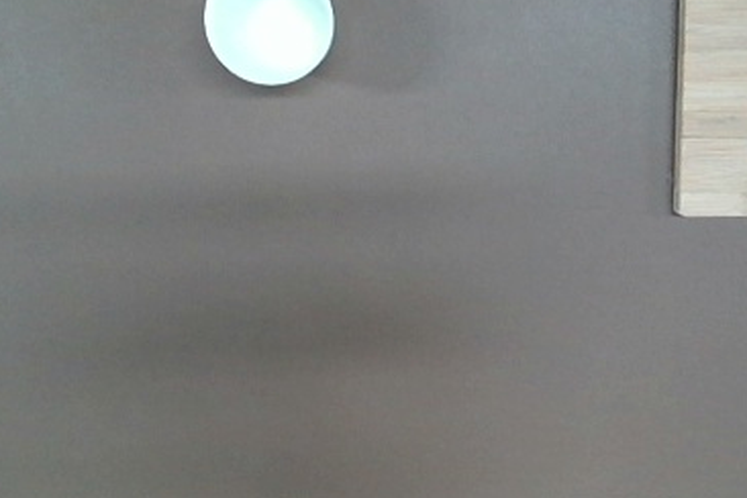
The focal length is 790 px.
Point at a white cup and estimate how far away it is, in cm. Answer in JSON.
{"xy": [268, 15], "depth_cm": 50.8}
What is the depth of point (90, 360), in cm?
59.5
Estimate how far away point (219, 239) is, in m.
0.58
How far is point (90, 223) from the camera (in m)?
0.58
